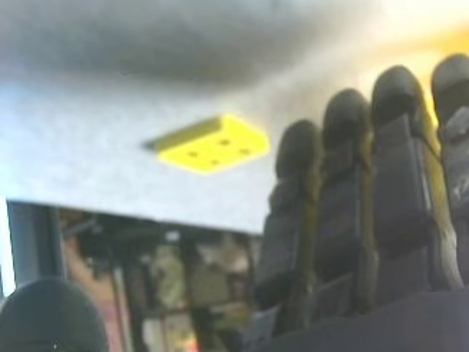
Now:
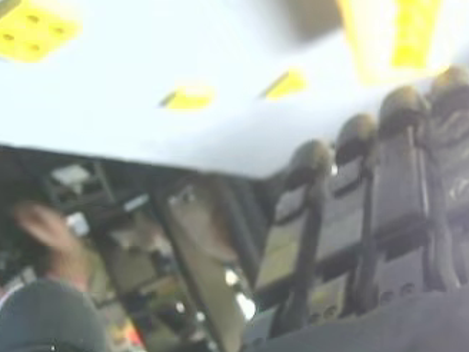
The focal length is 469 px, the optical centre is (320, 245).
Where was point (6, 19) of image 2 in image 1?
[199, 142]
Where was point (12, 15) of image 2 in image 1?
[205, 138]
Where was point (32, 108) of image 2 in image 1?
[185, 195]
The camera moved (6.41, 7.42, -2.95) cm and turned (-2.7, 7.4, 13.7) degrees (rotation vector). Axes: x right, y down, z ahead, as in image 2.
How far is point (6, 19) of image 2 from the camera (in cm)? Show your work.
Same point in image 1: (199, 142)
Lens distortion: small
Without the rotation = (199, 142) rotated by (2.7, -7.4, -13.7) degrees = (105, 154)
Shift in y = 154 − 19 = 135 px
Pixels from centre = 154 − 245 = -91 px
Depth = (focal length × move down − pixels from centre × move ahead) / shift = (469 × 7.42 − (-91) × (-2.95)) / 135 = (3479.98 − 268.45) / 135 = 3211.53 / 135 = 23.8 cm
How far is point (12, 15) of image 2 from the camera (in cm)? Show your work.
Same point in image 1: (205, 138)
Lens distortion: small
Without the rotation = (205, 138) rotated by (2.7, -7.4, -13.7) degrees = (111, 149)
Shift in y = 149 − 15 = 134 px
Pixels from centre = 149 − 245 = -96 px
Depth = (focal length × move down − pixels from centre × move ahead) / shift = (469 × 7.42 − (-96) × (-2.95)) / 134 = (3479.98 − 283.2) / 134 = 3196.78 / 134 = 23.9 cm
